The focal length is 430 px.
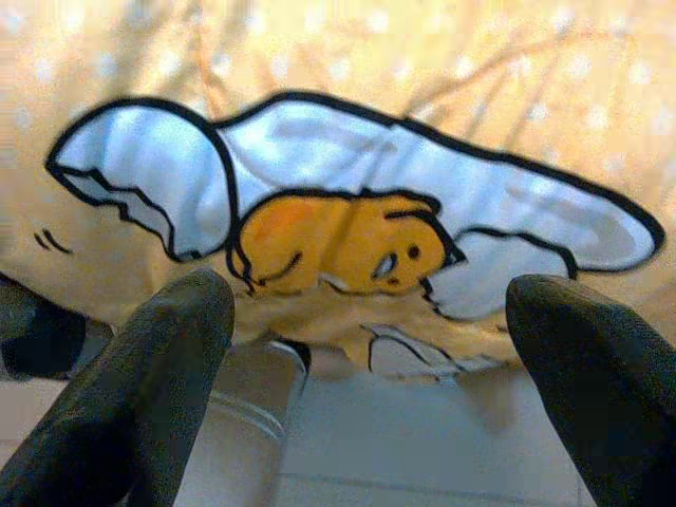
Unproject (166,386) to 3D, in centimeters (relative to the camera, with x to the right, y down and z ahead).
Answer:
(-2.7, 2.1, 6.6)

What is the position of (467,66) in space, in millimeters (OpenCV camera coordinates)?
(57, -81, 187)

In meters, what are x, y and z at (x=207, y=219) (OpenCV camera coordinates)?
(-0.071, -0.016, 0.229)

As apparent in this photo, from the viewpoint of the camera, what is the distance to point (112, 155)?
0.204m

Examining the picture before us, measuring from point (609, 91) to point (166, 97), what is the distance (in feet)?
0.658

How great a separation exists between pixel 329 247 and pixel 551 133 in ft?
0.411

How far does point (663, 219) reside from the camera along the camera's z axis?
0.206 metres

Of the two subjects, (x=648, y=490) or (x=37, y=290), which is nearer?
(x=648, y=490)

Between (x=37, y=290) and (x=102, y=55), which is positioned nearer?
(x=102, y=55)

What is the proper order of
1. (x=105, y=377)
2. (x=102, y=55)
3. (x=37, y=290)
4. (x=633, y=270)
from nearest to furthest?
(x=105, y=377), (x=102, y=55), (x=633, y=270), (x=37, y=290)

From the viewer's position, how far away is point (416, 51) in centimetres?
18.6

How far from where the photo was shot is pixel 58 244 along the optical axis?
0.244 m

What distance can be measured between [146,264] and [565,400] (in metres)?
0.246

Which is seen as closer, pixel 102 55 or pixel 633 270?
pixel 102 55

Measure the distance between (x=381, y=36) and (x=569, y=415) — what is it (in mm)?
165

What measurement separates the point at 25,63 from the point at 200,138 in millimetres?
77

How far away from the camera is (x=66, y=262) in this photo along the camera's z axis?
0.845 ft

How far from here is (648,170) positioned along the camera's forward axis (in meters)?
0.197

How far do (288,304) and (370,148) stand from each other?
16.1 cm

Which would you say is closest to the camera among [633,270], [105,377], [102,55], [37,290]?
[105,377]

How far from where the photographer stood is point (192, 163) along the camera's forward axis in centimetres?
20.8

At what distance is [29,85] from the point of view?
0.607ft

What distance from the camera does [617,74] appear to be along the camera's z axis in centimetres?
18.9
